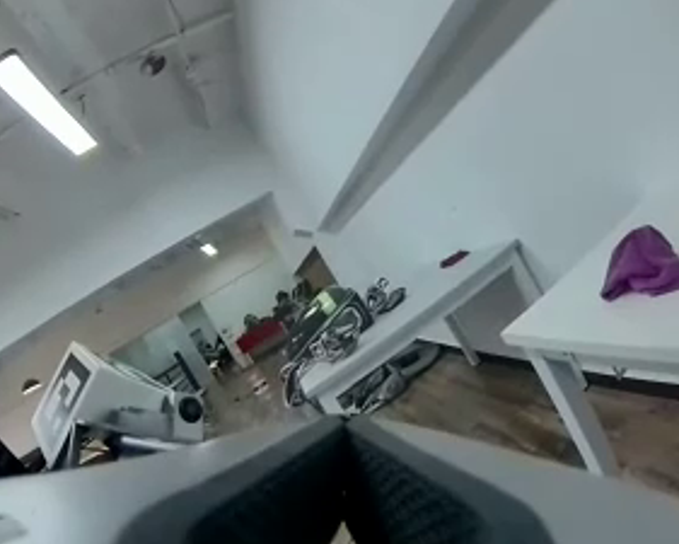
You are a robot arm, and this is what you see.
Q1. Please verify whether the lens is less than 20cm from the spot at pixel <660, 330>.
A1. no

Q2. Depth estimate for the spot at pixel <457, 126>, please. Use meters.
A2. 1.283

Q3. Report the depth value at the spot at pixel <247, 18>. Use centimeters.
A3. 209.8

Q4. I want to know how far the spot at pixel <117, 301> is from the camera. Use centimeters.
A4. 493.7

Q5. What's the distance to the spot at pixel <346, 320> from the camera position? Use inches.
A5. 58.9

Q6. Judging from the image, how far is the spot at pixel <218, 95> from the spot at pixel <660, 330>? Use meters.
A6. 3.661

